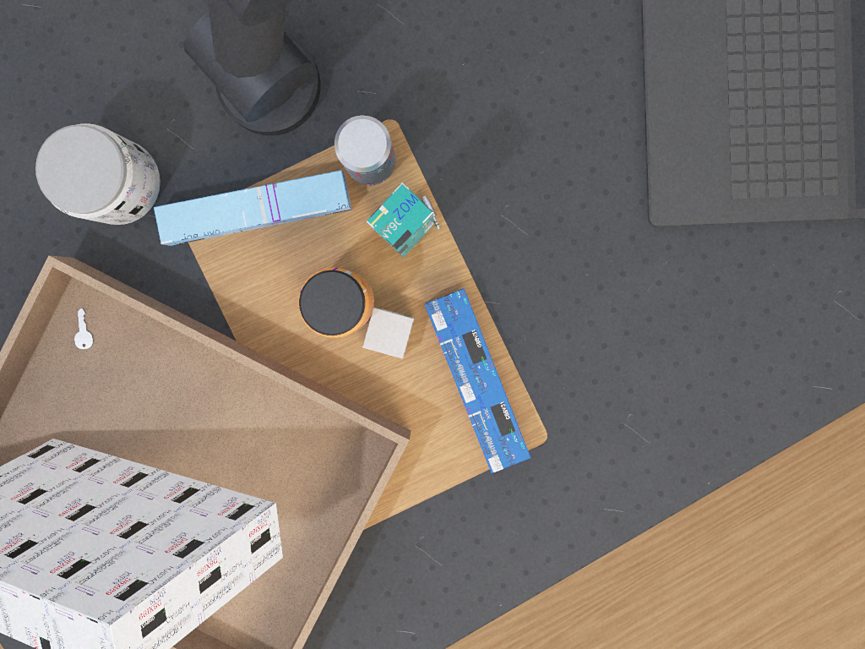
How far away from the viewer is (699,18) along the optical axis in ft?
3.730

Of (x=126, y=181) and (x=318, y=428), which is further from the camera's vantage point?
(x=318, y=428)

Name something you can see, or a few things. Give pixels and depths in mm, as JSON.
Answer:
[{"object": "cube", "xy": [388, 332], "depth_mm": 1116}, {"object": "jar", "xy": [97, 175], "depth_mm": 1024}]

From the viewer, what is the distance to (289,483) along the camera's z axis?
45.70 inches

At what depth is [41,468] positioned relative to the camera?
1.079 metres

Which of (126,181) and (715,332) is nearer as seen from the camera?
(126,181)

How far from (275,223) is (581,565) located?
19.07 inches

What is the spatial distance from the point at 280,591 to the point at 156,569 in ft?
0.929

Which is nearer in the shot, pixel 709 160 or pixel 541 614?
pixel 709 160

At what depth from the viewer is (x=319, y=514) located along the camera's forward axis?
116.2cm

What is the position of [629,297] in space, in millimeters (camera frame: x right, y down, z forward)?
(208, -29, 1158)

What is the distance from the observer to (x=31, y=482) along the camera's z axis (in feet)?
3.460

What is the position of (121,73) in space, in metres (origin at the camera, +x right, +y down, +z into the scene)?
(-0.327, -0.264, 1.151)

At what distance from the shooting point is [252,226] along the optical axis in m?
1.122

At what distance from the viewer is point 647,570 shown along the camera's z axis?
70.75 inches

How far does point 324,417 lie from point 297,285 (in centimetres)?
14.3

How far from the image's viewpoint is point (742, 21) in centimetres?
113.6

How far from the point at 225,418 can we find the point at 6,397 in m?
0.227
